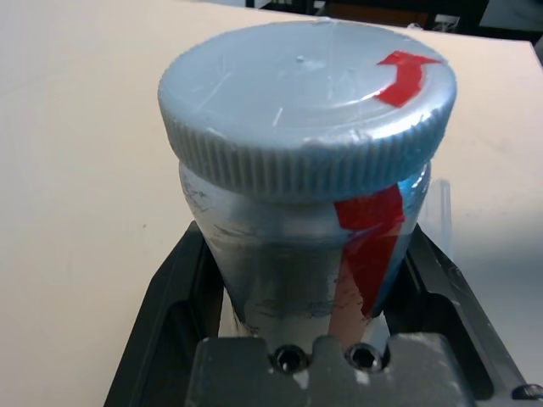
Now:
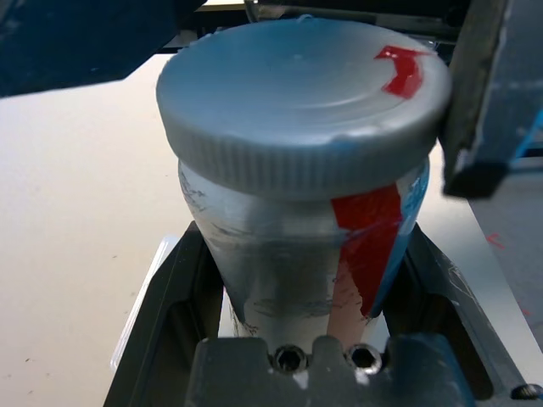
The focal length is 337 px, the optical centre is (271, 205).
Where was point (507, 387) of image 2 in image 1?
on the gripper
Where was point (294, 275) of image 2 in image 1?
on the gripper
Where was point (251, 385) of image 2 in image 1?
on the gripper
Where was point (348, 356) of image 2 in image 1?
on the gripper
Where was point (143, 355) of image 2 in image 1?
on the gripper
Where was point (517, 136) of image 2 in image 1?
out of view
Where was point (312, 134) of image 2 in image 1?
moved
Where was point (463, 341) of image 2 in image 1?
on the gripper
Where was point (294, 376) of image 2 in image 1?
on the gripper
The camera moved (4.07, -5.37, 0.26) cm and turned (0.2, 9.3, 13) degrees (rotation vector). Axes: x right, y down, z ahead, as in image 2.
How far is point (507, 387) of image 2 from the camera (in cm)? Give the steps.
Same point in image 1: it moves with the camera, so can't triangulate
Estimated depth ≈ 6.1 cm
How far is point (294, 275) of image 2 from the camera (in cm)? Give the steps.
Same point in image 1: it moves with the camera, so can't triangulate
Estimated depth ≈ 7.2 cm
